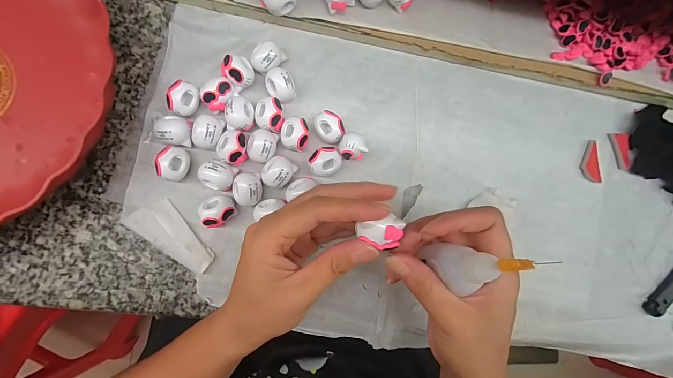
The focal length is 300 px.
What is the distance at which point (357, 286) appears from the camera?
24.6 cm

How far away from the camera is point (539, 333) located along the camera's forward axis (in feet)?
0.865

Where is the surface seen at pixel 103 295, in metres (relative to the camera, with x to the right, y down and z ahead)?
(-0.172, 0.078, 0.224)

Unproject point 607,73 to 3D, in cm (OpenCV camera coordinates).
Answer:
(23.8, -10.1, 26.7)

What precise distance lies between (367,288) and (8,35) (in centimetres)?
33.9

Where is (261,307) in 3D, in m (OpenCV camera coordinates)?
(-0.042, 0.066, 0.169)

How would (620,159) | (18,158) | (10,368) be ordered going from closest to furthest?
(18,158), (620,159), (10,368)

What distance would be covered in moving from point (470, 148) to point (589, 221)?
0.424 ft

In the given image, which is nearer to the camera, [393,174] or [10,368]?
[393,174]

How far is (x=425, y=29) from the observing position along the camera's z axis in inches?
9.97

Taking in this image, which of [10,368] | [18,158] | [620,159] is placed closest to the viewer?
[18,158]

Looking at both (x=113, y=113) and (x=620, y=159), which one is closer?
(x=113, y=113)

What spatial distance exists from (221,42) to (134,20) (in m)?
0.069

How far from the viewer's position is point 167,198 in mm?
231

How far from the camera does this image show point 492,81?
272mm

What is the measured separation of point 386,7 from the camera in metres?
0.253

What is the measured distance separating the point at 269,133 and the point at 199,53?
89 mm

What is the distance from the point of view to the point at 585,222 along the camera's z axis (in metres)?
0.276

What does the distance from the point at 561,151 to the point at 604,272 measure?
117 mm

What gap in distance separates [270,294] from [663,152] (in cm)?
35.7

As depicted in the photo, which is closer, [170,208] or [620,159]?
[170,208]

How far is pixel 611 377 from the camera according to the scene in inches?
57.90

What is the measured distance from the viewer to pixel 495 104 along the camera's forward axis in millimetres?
274
